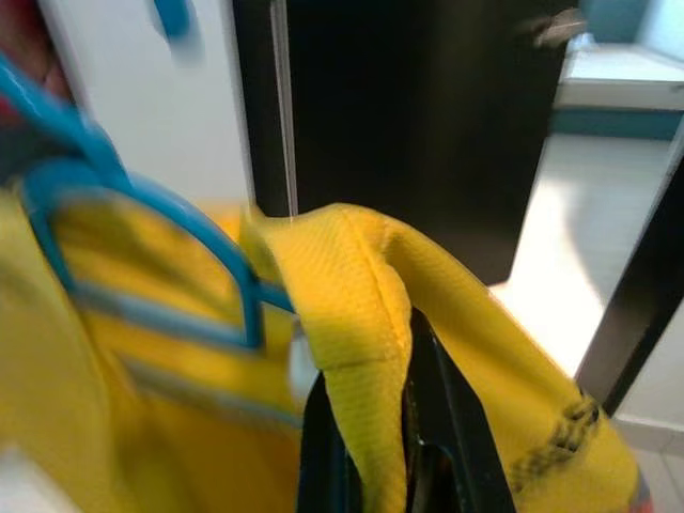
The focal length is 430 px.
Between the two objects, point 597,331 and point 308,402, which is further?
point 597,331

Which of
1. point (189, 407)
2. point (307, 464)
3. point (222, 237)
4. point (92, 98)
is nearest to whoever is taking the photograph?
point (307, 464)

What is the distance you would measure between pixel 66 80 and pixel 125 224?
0.773m

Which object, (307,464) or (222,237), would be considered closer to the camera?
(307,464)

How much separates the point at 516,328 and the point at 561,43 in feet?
3.853

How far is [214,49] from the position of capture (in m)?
0.719

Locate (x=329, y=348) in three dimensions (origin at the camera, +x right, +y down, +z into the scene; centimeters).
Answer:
(-0.2, 1.5, 6.8)

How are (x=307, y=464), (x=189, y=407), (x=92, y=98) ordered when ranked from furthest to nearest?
(x=92, y=98), (x=189, y=407), (x=307, y=464)

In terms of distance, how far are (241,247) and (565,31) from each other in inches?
47.28

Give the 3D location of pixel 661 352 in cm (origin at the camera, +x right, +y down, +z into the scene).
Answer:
(60.7, 19.4, 81.2)

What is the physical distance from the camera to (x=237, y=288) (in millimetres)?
107

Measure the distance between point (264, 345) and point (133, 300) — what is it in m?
0.044

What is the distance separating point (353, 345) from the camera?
6.7 cm

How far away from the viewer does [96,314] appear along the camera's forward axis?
13.0 centimetres

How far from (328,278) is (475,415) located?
3.2 centimetres

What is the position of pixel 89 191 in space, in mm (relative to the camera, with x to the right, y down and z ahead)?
(-63, -15, 109)

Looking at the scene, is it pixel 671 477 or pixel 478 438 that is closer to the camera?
pixel 478 438

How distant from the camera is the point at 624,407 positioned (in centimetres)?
88.3

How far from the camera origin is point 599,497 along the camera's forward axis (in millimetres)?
116

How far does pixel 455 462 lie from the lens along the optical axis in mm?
63

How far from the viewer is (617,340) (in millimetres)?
889

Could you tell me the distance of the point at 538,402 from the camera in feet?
0.362

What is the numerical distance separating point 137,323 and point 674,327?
3.110ft
